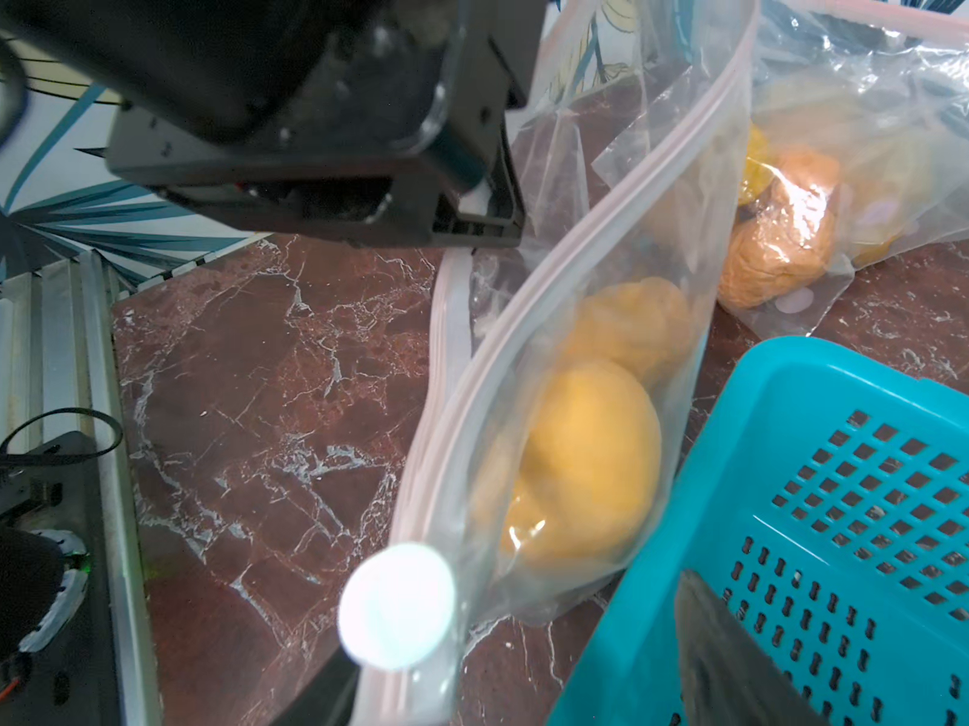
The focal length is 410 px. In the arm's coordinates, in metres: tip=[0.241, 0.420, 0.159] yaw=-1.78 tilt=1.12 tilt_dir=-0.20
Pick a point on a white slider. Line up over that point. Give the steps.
White slider: at (395, 605)
Spot straight below the gripper: (550, 648)
Gap right in the picture ≈ -0.022 m
Gap up in the picture ≈ -0.009 m (measured parallel to the ground, though from here the point appears above the landing spot)
Picture right, in the arm's axes = (cos(yaw), sin(yaw)) = (cos(-1.78), sin(-1.78)) = (-0.208, -0.978)
Picture up, in the arm's axes = (-sin(yaw), cos(yaw)) = (0.978, -0.208)
Move = gap right * picture right + gap up * picture up = -0.022 * (-0.208, -0.978) + (-0.009) * (0.978, -0.208) = (-0.004, 0.023) m
Goal = tip + move = (0.241, 0.420) + (-0.004, 0.023) = (0.237, 0.443) m
Distance to move = sqrt((-0.004)^2 + 0.023^2) = 0.023 m
Already lined up (within 0.02 m)? 0.023 >= 0.02, so no
